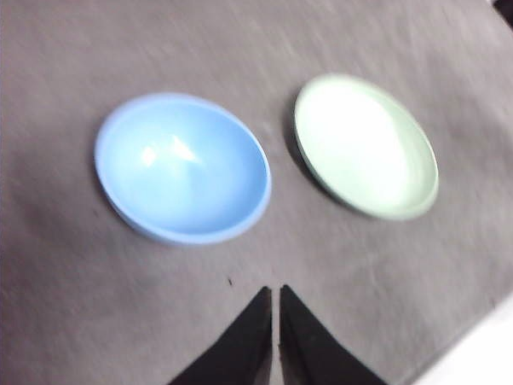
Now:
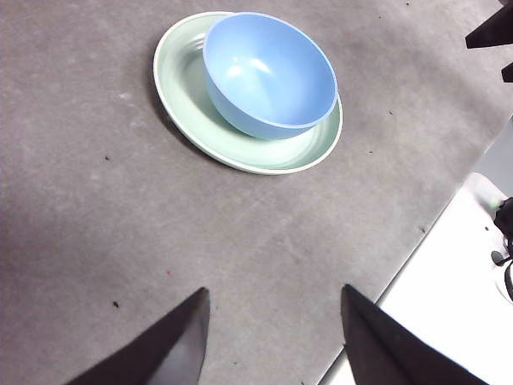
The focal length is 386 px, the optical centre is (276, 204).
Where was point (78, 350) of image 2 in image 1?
[199, 306]
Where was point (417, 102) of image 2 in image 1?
[502, 191]
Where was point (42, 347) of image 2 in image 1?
[174, 294]
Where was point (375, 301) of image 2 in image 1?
[440, 353]
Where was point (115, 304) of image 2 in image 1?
[231, 280]
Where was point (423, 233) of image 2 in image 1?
[492, 306]
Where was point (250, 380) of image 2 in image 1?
hidden
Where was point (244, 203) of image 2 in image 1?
[340, 232]
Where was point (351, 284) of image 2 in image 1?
[421, 330]
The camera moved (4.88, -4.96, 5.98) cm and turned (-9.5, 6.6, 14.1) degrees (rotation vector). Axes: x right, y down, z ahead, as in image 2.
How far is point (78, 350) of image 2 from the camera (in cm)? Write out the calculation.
In image 1: (199, 306)
Lens distortion: small
Corrected for the turn = (199, 306) rotated by (9.5, -6.6, -14.1) degrees = (175, 263)
Parallax in x = 175 - 78 = 97 px
Pixels from centre = 175 - 276 = -101 px
Depth = (focal length × move right - pixels from centre × move ahead) / parallax = (386 × 4.88 - (-101) × 5.98) / 97 = (1883.68 - (-603.98)) / 97 = 2487.66 / 97 = 25.6 cm
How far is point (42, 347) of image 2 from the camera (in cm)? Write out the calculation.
In image 1: (174, 294)
Lens distortion: small
Corrected for the turn = (174, 294) rotated by (9.5, -6.6, -14.1) degrees = (147, 258)
Parallax in x = 147 - 42 = 105 px
Pixels from centre = 147 - 276 = -129 px
Depth = (focal length × move right - pixels from centre × move ahead) / parallax = (386 × 4.88 - (-129) × 5.98) / 105 = (1883.68 - (-771.42)) / 105 = 2655.1 / 105 = 25.3 cm
